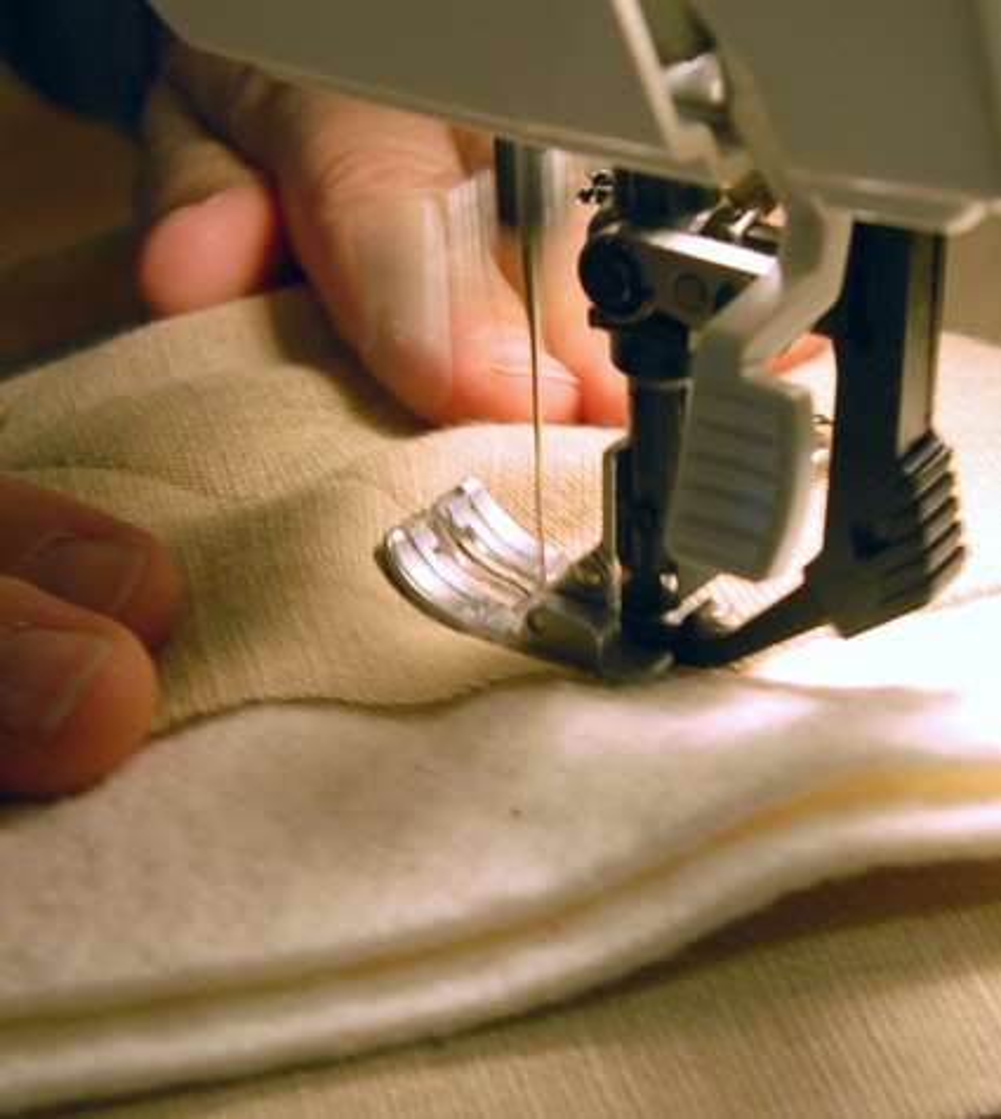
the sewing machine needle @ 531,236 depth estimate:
176 millimetres
